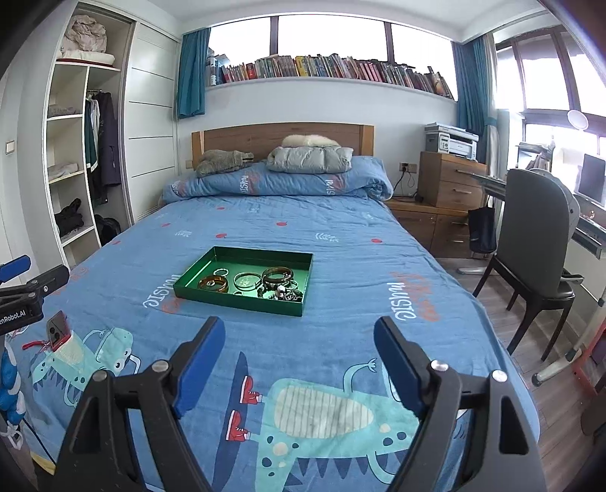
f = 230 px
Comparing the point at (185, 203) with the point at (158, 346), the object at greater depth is the point at (185, 203).
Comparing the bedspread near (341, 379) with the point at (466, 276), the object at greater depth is the point at (466, 276).
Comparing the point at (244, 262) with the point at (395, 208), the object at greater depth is the point at (395, 208).
